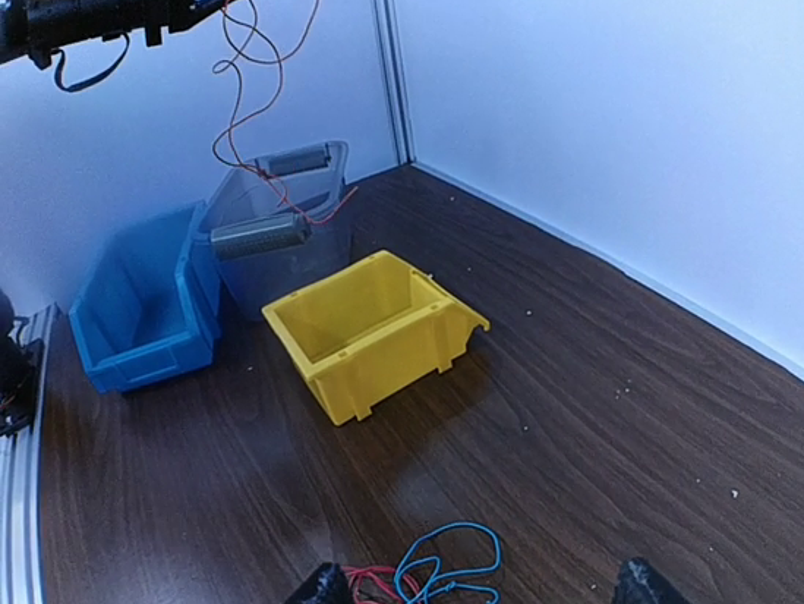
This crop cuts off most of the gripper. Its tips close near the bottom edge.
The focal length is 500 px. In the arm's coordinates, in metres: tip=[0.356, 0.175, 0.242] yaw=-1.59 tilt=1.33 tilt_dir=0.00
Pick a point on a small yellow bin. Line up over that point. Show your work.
Small yellow bin: at (404, 333)
Spot straight below the gripper: below the picture
Error right in the picture: about -0.071 m
Error up in the picture: about 0.283 m
Picture right, in the arm's axes = (cos(yaw), sin(yaw)) = (cos(-1.59), sin(-1.59)) = (-0.019, -1.000)
Picture up, in the arm's axes = (-sin(yaw), cos(yaw)) = (1.000, -0.019)
Move = error right * picture right + error up * picture up = -0.071 * (-0.019, -1.000) + 0.283 * (1.000, -0.019) = (0.284, 0.066) m
Target = tip + move = (0.356, 0.175) + (0.284, 0.066) = (0.640, 0.241) m
Length of the move = sqrt(0.284^2 + 0.066^2) = 0.292 m
Already lined up (within 0.02 m)? 0.292 >= 0.02, so no
